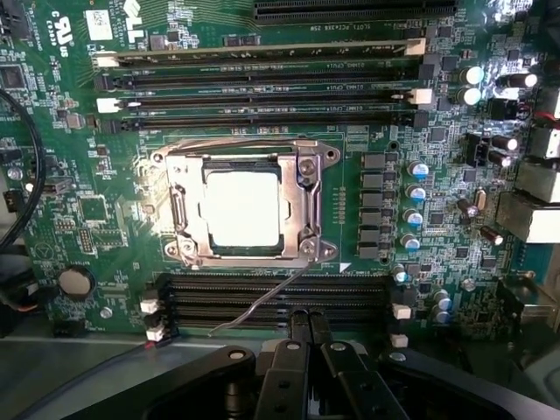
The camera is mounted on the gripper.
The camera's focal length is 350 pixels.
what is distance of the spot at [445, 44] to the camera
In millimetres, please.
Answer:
That's 162 millimetres.
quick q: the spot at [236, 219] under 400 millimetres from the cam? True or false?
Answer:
true
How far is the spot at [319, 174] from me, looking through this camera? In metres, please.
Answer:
Roughly 0.184 metres.
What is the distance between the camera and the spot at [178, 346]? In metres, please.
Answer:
It's 0.225 metres away.
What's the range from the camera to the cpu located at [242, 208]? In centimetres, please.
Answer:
That's 19.0 centimetres.
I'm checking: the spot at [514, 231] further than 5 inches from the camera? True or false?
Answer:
true
